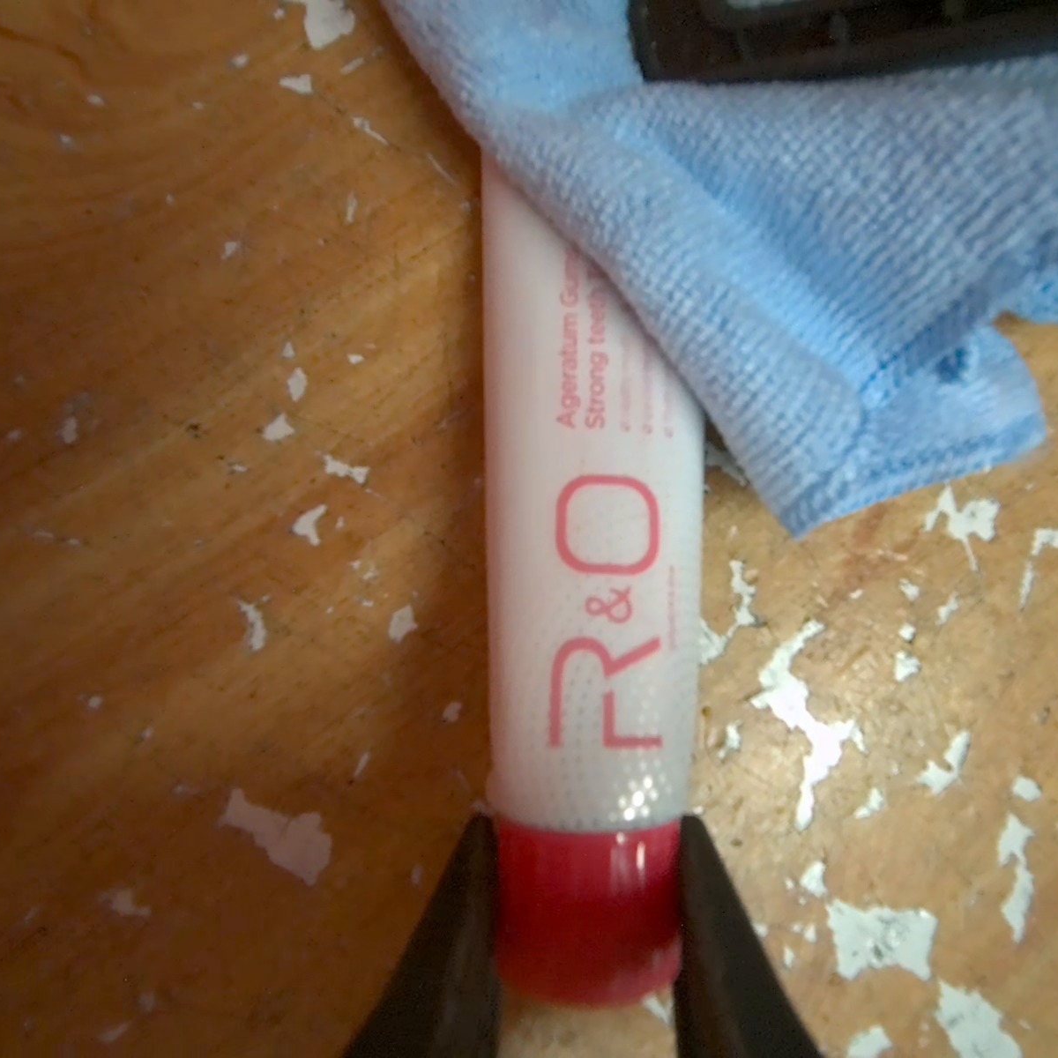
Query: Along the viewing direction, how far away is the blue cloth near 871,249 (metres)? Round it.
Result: approximately 0.09 metres
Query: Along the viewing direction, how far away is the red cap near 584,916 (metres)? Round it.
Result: approximately 0.08 metres
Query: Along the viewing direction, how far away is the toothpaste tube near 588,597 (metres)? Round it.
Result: approximately 0.08 metres
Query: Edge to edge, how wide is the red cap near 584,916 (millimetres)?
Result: approximately 22 millimetres
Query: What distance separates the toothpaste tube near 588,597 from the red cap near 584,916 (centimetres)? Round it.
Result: approximately 4 centimetres
